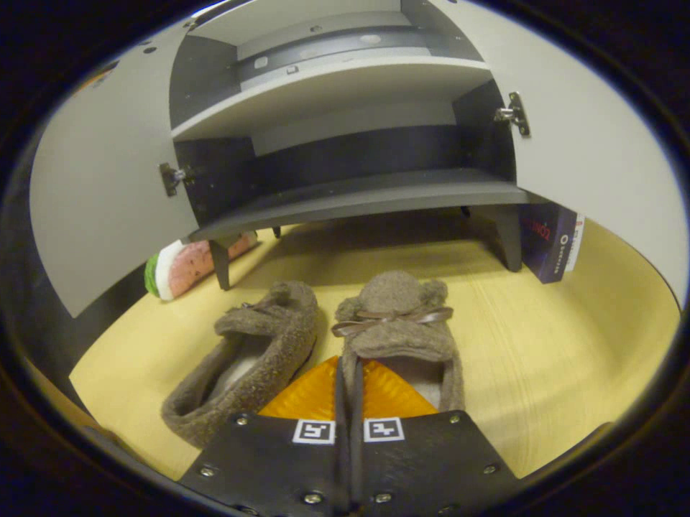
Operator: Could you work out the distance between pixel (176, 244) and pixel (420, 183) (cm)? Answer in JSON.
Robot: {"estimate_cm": 45}
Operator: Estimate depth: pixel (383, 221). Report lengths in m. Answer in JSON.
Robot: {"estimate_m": 0.50}
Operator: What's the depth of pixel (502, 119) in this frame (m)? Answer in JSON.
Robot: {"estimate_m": 0.17}
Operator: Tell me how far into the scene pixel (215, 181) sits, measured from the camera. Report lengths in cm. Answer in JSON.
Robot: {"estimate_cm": 37}
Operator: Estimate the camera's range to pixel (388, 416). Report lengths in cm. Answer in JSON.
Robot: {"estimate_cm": 7}
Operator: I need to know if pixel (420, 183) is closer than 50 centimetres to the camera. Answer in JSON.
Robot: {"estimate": true}
